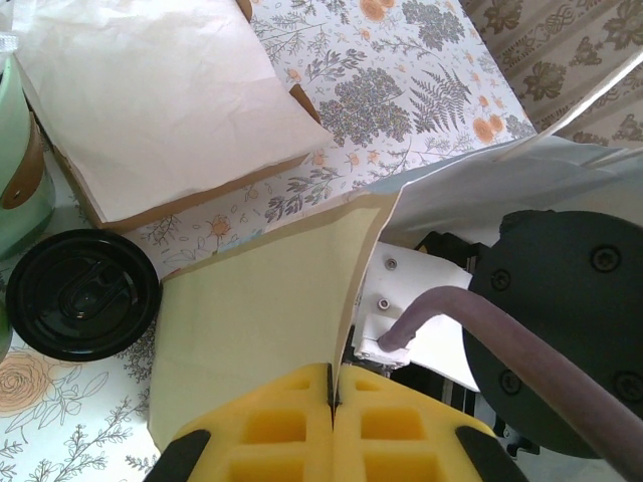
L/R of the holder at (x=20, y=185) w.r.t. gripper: Left
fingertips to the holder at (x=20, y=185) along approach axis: 5.5 inches
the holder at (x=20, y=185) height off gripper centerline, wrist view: Up 0.2 inches
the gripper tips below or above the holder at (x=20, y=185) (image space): Below
